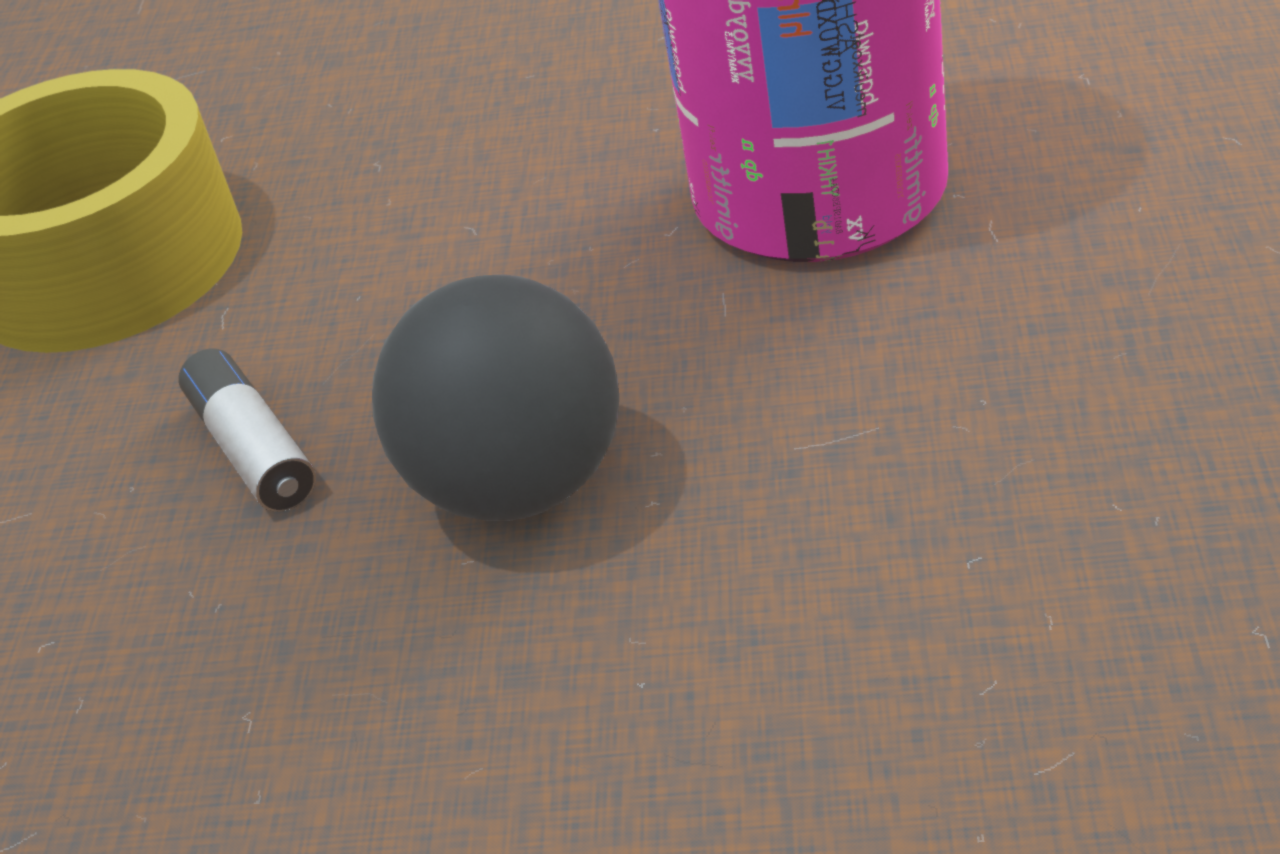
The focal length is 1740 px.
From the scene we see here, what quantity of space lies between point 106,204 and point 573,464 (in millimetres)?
195

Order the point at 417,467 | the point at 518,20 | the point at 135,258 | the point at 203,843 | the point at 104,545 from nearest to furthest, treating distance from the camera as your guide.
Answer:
the point at 203,843 → the point at 417,467 → the point at 104,545 → the point at 135,258 → the point at 518,20

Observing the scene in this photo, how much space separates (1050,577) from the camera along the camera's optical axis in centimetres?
43.8

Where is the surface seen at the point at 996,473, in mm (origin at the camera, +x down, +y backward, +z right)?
(13, -467, 96)

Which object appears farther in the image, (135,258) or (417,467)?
(135,258)

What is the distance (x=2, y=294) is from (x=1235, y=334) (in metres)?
0.38

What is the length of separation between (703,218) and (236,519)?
17.5 cm

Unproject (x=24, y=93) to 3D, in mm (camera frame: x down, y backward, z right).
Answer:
(-117, -611, -216)

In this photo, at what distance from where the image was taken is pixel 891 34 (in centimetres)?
49.5

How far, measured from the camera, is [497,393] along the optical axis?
0.44 meters

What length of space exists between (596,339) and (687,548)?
0.06 m

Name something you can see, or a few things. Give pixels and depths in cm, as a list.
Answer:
- ball (495, 397): 43.8 cm

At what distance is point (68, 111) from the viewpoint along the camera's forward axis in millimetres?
613

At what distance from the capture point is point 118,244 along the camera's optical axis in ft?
1.82

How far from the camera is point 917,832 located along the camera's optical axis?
38.9 centimetres

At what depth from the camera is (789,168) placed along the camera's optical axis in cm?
51.8

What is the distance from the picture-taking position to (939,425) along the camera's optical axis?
1.589 ft

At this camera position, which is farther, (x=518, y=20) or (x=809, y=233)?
(x=518, y=20)
